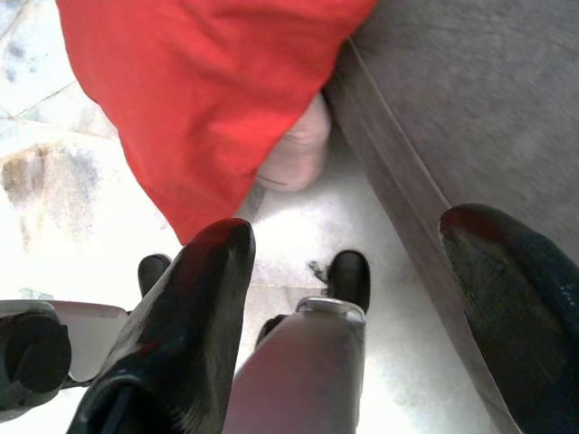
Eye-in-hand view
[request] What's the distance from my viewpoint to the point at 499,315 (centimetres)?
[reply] roughly 7.4 centimetres
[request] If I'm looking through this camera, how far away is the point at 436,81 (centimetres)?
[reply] roughly 23.0 centimetres
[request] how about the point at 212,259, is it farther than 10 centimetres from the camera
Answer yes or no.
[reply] no
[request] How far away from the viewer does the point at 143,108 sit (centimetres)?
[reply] roughly 29.7 centimetres
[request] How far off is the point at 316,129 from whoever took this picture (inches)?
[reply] roughly 13.9 inches
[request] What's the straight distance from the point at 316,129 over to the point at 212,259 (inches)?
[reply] roughly 11.7 inches
